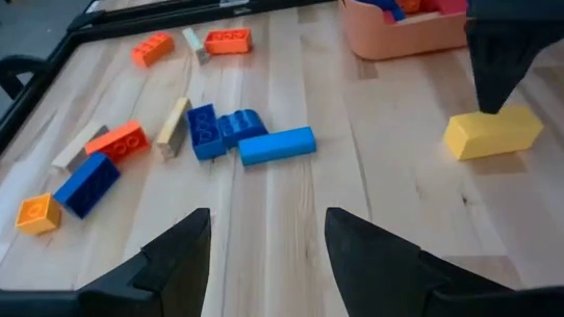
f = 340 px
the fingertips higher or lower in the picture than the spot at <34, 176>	lower
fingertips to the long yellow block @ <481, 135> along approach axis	17.6cm
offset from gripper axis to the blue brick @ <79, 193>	16.7cm to the left; 8.5cm down
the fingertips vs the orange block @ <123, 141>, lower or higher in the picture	lower
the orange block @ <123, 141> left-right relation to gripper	left
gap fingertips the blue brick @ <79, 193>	28.1cm
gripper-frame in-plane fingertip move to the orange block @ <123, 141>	13.8cm to the left; 4.7cm down
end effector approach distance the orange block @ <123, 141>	26.7cm
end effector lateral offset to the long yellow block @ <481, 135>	19.5cm to the right
